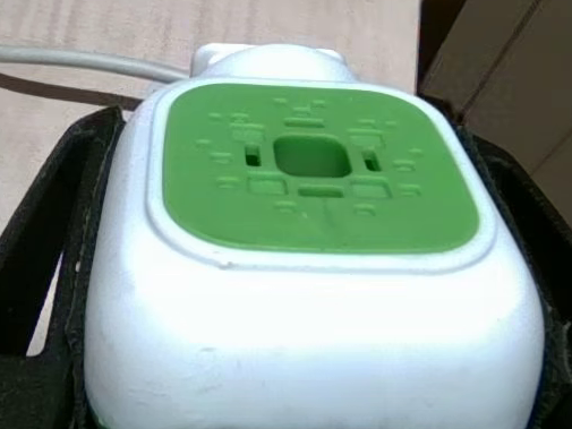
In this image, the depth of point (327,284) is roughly 0.074 m.
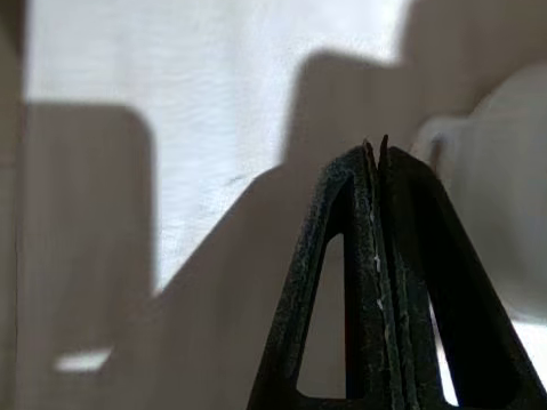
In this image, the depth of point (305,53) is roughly 0.163 m.
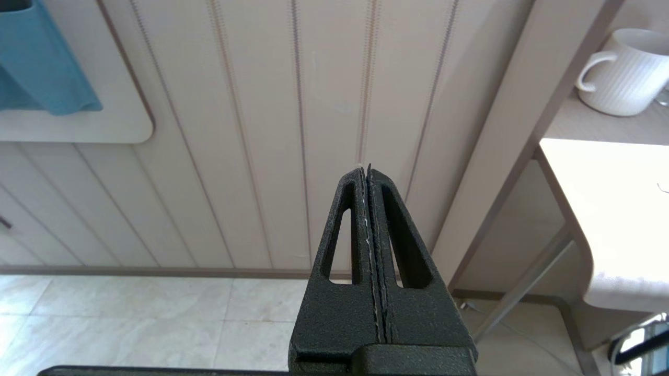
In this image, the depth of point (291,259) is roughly 1.032 m.
